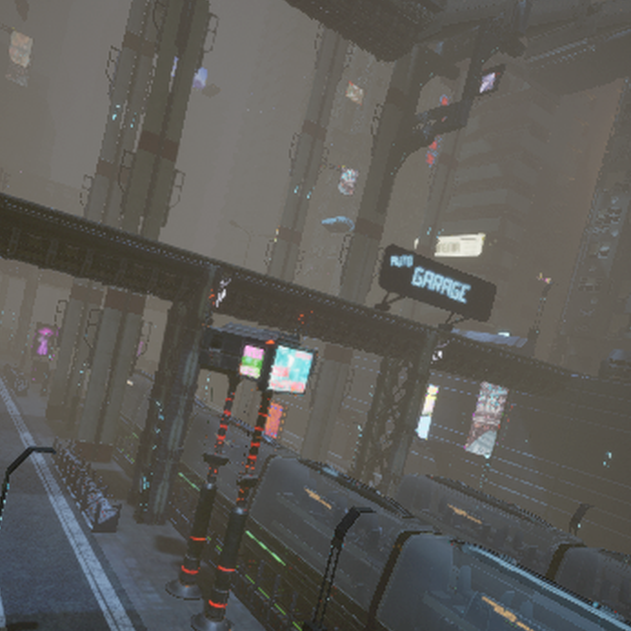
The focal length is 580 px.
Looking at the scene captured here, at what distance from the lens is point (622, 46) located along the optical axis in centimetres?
5038

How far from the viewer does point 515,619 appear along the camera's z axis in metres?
13.1

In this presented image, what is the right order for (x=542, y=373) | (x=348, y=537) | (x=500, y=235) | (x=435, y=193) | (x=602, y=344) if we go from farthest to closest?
(x=500, y=235), (x=435, y=193), (x=602, y=344), (x=542, y=373), (x=348, y=537)

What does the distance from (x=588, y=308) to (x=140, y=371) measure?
38.3 meters

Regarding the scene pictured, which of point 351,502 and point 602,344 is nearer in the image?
point 351,502

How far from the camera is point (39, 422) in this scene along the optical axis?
130 feet

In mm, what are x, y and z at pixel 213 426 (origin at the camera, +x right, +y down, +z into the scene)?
(-5605, 6172, 30931)

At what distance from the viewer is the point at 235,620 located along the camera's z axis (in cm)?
1806

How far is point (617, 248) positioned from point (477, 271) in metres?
16.2

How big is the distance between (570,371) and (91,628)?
34737mm

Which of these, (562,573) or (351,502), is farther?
(351,502)

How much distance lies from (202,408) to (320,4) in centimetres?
2315

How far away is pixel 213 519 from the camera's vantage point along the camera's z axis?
2564 cm

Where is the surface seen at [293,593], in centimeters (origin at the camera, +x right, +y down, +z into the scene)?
(-75, 946, 1861)

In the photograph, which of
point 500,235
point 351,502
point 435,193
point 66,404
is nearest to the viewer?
point 351,502

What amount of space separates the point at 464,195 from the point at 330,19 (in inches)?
1458

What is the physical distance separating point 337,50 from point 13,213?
1526 inches

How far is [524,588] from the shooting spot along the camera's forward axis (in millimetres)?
22670

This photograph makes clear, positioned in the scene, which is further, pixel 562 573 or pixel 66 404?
pixel 66 404

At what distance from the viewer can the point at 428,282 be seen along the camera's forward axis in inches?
1146

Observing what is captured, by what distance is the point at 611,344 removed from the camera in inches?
2033

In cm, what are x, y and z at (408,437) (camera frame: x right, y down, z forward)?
(523, 712, 3301)

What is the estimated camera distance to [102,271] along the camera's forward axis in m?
23.1
